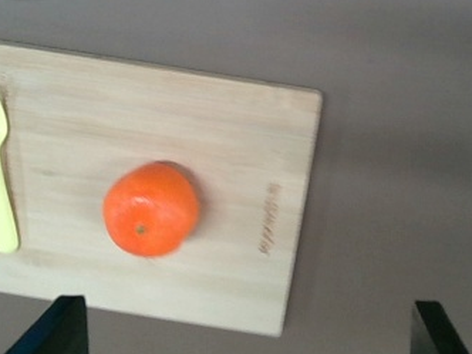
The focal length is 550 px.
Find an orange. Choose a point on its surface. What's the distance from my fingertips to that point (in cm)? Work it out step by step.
Where the fingertips would meet: pixel (249, 330), depth ~ 16.4 cm
Orange: pixel (152, 208), depth ~ 42.4 cm
Ahead = object depth - fingertip depth = 42.4 - 16.4 = 26.0 cm
Right of the fingertips ~ -9.1 cm
Down from the fingertips ~ 0.4 cm
Distance = sqrt(ahead**2 + right**2 + down**2) = sqrt(26.0**2 + (-9.1)**2 + 0.4**2) = 27.5 cm
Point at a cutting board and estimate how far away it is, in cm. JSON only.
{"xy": [88, 117], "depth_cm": 46.0}
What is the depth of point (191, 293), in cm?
50.9
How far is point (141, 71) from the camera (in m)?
0.447
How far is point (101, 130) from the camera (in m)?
0.463
